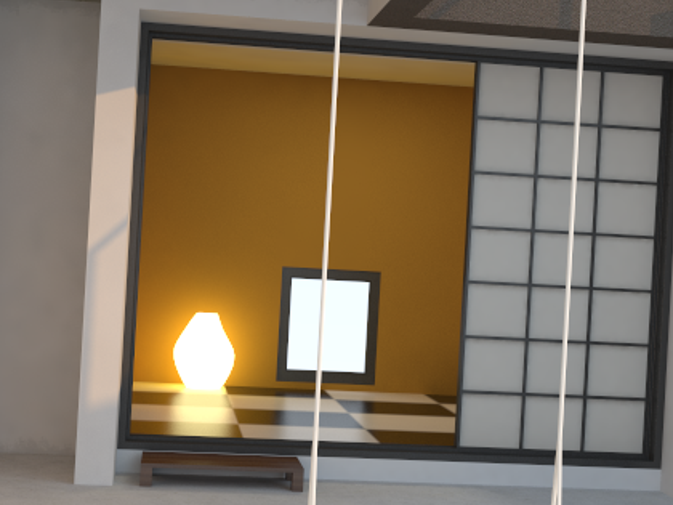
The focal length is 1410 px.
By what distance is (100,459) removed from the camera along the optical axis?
238 inches

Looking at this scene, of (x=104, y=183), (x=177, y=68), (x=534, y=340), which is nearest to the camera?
(x=104, y=183)

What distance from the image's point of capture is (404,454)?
6567mm

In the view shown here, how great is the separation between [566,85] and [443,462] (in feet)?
6.17

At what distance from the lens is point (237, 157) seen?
365 inches

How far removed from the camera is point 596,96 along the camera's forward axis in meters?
6.77

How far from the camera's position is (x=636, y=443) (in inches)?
268

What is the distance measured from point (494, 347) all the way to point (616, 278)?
2.23 ft

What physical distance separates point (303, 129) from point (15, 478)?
3.85m

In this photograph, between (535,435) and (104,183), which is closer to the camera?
(104,183)

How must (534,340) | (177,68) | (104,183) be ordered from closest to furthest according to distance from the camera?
1. (104,183)
2. (534,340)
3. (177,68)

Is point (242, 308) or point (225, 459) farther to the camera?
point (242, 308)

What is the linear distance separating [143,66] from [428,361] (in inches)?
146

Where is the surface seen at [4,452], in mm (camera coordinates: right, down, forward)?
(-1590, 958, 6786)

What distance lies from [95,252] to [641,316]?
263cm

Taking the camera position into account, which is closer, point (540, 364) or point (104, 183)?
point (104, 183)

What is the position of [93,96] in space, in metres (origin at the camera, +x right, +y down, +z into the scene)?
(-1.17, -0.75, 6.83)

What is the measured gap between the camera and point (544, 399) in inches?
266

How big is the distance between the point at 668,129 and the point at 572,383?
1.30 meters

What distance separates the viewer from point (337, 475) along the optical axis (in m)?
6.53

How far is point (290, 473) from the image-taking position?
6.42 metres

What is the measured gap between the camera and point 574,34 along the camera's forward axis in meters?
6.07

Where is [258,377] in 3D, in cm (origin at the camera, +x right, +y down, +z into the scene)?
(-51, 82, 929)
